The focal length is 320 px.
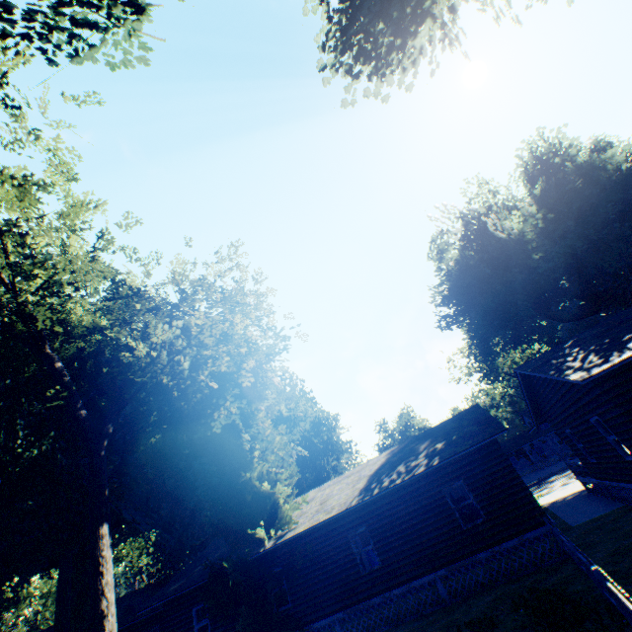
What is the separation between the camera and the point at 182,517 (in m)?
18.0

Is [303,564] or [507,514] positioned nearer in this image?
[507,514]

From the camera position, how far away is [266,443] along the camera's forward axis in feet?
63.3

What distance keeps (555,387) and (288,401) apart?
20.9 metres

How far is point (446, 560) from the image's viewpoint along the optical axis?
515 inches

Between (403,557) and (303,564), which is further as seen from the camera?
(303,564)

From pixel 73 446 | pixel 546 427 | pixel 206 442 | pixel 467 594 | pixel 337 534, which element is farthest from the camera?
pixel 546 427

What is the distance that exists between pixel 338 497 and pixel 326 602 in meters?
4.24

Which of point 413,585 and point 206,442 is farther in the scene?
point 206,442

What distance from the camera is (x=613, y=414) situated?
393 inches

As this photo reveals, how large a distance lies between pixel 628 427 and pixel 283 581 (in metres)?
15.9

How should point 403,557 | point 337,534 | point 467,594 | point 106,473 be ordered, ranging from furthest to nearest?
point 337,534
point 403,557
point 467,594
point 106,473

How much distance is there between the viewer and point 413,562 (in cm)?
1356

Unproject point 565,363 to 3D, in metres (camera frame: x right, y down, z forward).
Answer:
(9.11, 1.75, 11.55)

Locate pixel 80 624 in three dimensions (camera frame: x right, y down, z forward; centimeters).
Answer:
(-1145, 1501, 1537)

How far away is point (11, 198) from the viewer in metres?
10.4

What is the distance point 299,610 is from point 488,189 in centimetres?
4022

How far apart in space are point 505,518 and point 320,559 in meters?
8.58

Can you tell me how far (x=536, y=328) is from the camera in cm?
2606

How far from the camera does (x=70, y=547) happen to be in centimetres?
1474

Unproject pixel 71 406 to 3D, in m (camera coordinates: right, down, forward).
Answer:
(-9.35, 3.46, 12.09)

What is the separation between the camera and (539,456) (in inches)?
2202

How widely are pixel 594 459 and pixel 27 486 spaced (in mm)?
24854
